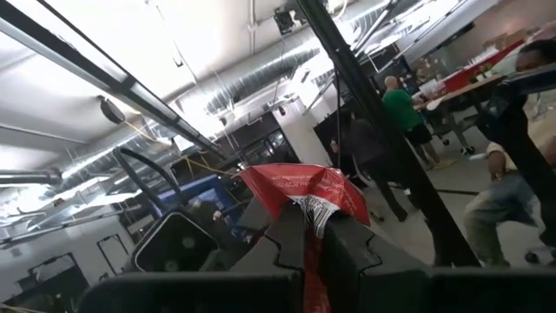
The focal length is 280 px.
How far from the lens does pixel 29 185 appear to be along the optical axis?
12.188ft

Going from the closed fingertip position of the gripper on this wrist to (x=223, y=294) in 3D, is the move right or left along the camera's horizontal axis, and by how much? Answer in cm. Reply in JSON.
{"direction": "left", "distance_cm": 1.7}

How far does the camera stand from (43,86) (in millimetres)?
2722

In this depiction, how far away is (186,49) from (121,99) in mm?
1579

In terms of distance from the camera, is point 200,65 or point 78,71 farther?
point 200,65

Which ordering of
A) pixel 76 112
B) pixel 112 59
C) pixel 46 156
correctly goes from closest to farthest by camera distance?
pixel 112 59
pixel 76 112
pixel 46 156

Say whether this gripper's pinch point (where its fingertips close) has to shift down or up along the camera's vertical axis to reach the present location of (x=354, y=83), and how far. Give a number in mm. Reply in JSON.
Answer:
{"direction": "up", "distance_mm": 171}

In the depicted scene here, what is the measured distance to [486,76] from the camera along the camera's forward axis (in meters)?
3.378

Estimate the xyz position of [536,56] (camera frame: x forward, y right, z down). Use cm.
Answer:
(154.6, 142.1, -56.9)

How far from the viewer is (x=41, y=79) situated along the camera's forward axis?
263.7cm

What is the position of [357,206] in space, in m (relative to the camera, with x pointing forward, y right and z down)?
(0.096, 0.026, 0.016)

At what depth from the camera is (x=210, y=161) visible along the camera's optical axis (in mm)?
5367

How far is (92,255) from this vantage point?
4806 millimetres

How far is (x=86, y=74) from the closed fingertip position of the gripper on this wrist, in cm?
189.3

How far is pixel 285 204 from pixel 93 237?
19.806ft

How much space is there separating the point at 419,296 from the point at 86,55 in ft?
6.243

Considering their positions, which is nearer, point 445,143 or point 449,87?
point 449,87

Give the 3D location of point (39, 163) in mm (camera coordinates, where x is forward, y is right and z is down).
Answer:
(3779, -3268, 59)

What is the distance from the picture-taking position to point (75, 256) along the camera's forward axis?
14.835 ft

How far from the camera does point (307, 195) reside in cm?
10.1

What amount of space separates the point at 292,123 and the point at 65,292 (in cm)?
455.1

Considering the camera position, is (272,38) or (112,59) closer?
(112,59)

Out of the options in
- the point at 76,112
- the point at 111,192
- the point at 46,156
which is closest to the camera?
the point at 76,112

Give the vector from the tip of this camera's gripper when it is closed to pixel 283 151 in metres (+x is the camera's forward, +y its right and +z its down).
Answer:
(5.433, 0.056, -0.173)

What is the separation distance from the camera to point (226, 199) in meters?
1.583

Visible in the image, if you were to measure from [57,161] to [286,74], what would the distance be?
3.660 metres

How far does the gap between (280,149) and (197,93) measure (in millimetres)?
2022
